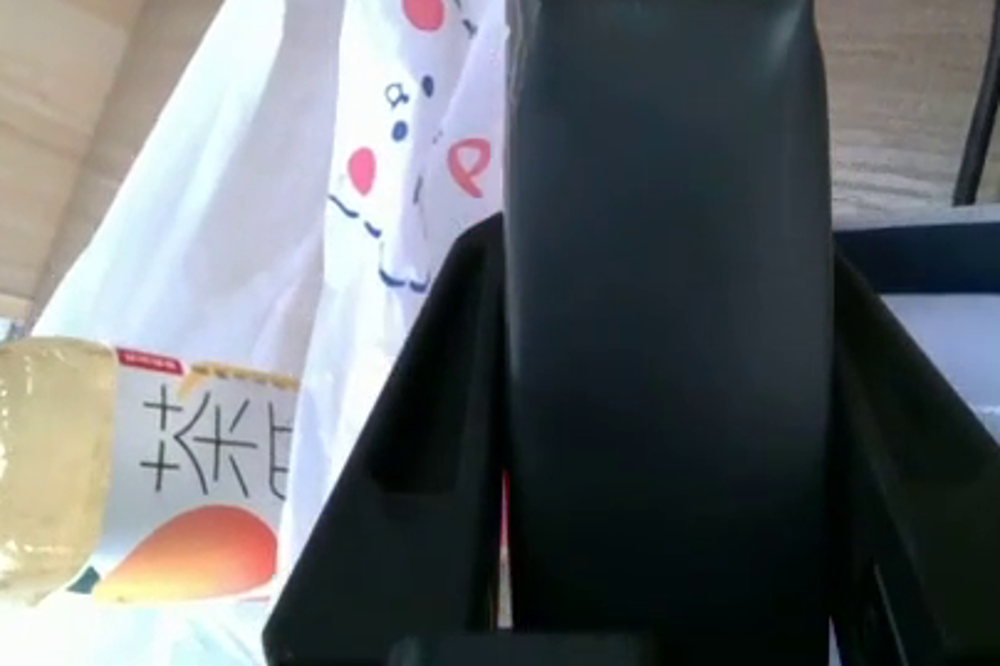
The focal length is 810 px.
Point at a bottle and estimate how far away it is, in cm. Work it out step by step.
Position in the image: (77, 471)
Edges: (37, 340), (37, 602)
Apparent size = 602 - 340 = 262 px
Actual size ≈ 6.2 cm
Distance from the camera = focal length * actual size / apparent size = 810 * 6.2 / 262 = 19.2 cm
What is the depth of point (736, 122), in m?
0.082
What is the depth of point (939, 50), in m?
0.217
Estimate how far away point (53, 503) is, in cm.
18.2
